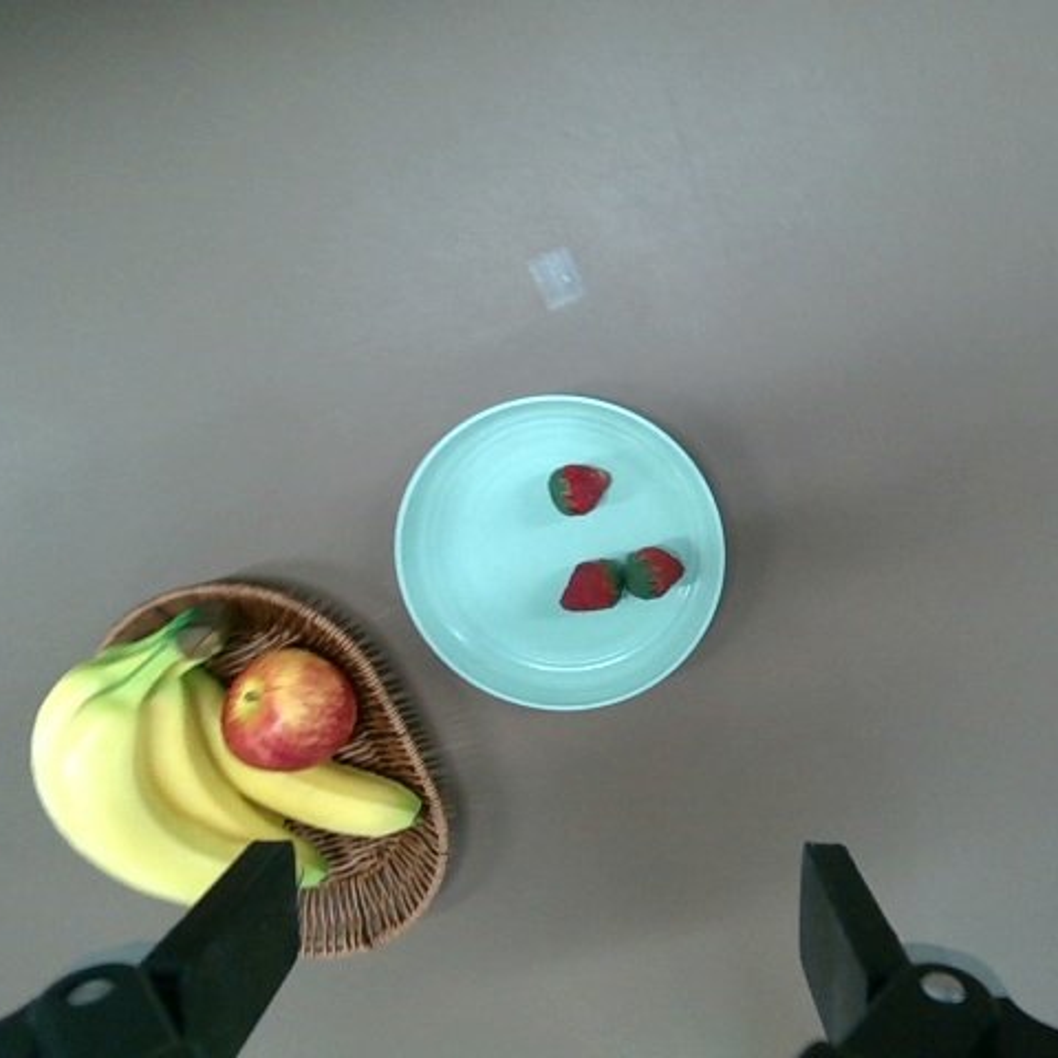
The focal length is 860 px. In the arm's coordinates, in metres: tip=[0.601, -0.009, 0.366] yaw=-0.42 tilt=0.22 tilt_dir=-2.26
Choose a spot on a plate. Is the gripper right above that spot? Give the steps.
Plate: at (477, 571)
Going straight down, the gripper lands at: (623, 462)
Gap right in the image ≈ -0.092 m
Gap up in the image ≈ -0.068 m
Image right, in the arm's axes = (cos(yaw), sin(yaw)) = (cos(-0.42), sin(-0.42)) = (0.913, -0.408)
Image up, in the arm's axes = (-sin(yaw), cos(yaw)) = (0.408, 0.913)
Move = gap right × image right + gap up × image up = -0.092 × (0.913, -0.408) + (-0.068) × (0.408, 0.913) = (-0.112, -0.025) m
Target = tip + move = (0.601, -0.009) + (-0.112, -0.025) = (0.489, -0.034) m
Length of the move = √((-0.112)² + (-0.025)²) = 0.115 m
Lined up (within 0.02 m)? 0.115 ≥ 0.02, so no
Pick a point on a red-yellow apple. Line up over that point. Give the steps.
Red-yellow apple: at (289, 710)
Going straight down, the gripper lands at: (623, 462)
Gap right in the image ≈ -0.197 m
Gap up in the image ≈ -0.133 m
Image right, in the arm's axes = (cos(yaw), sin(yaw)) = (cos(-0.42), sin(-0.42)) = (0.913, -0.408)
Image up, in the arm's axes = (-sin(yaw), cos(yaw)) = (0.408, 0.913)
Move = gap right × image right + gap up × image up = -0.197 × (0.913, -0.408) + (-0.133) × (0.408, 0.913) = (-0.234, -0.041) m
Target = tip + move = (0.601, -0.009) + (-0.234, -0.041) = (0.367, -0.050) m
Length of the move = √((-0.234)² + (-0.041)²) = 0.238 m
Lined up already (within 0.02 m)? 0.238 ≥ 0.02, so no
